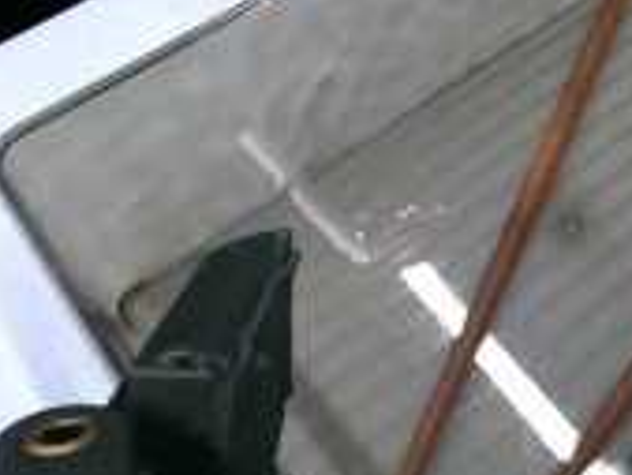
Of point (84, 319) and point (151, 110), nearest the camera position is point (84, 319).
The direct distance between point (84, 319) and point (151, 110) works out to 8 cm.
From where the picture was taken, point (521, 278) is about 24 cm away.
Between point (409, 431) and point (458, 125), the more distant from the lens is point (458, 125).
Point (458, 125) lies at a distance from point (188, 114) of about 10 cm.
